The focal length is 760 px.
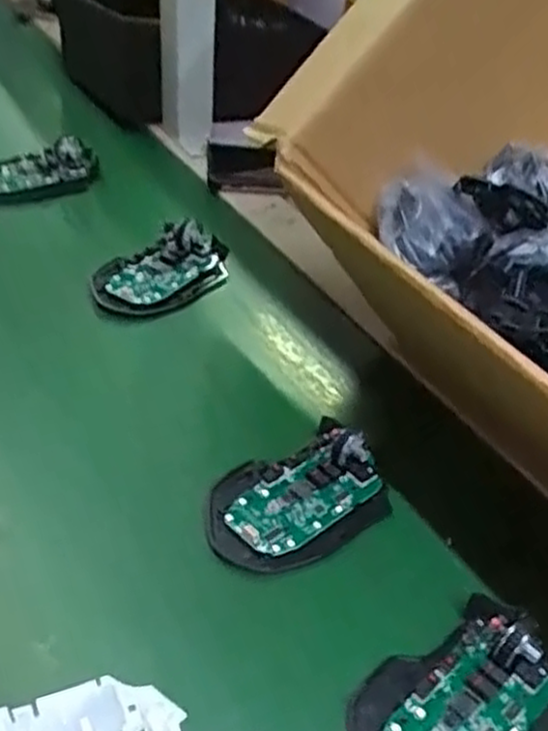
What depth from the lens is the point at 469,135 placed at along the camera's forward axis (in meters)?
0.485

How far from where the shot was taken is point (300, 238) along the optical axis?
2.113ft

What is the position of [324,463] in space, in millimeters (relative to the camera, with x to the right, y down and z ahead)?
(29, 56, 424)

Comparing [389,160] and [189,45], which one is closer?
[389,160]

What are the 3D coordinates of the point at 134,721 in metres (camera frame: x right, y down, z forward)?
(-0.055, 0.140, 0.288)

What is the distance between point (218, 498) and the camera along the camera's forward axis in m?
0.412

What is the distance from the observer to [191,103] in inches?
29.78

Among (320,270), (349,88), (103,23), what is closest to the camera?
(349,88)

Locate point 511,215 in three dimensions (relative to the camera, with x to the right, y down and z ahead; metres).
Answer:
(0.144, -0.090, 0.463)

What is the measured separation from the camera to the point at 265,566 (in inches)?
14.92

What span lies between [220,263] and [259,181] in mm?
130

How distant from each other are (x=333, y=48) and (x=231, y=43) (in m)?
0.402

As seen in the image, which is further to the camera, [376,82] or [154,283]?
[154,283]

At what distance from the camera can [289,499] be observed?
16.06 inches

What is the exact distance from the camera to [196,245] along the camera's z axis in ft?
1.975

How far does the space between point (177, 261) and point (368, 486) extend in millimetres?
259

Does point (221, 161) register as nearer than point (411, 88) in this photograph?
No

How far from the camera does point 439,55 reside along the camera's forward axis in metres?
0.424

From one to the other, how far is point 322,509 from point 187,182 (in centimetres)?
41.0

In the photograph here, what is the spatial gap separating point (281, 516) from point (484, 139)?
0.276 meters

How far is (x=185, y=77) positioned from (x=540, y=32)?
1.208 ft

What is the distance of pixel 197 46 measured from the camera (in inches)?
27.85

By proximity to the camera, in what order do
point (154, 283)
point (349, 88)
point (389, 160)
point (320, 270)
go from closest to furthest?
point (349, 88) → point (389, 160) → point (154, 283) → point (320, 270)
